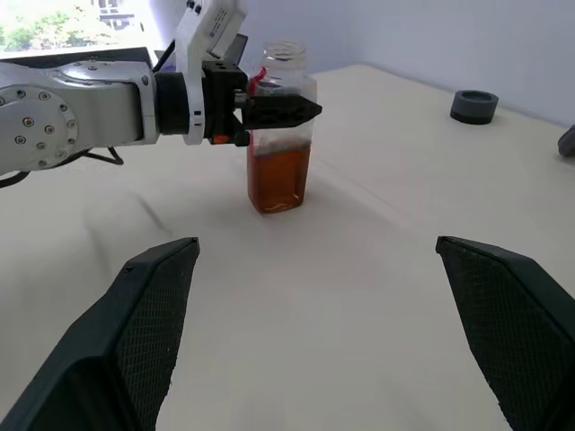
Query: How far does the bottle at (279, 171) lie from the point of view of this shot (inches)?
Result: about 12.8 in
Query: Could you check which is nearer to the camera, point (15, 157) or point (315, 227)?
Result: point (15, 157)
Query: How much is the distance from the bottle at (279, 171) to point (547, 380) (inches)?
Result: about 10.9 in
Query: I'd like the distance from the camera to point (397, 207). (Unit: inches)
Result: about 13.9 in
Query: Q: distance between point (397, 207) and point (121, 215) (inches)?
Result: about 10.7 in
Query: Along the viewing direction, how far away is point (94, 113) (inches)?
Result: about 9.4 in
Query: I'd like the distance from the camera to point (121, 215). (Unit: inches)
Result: about 13.5 in
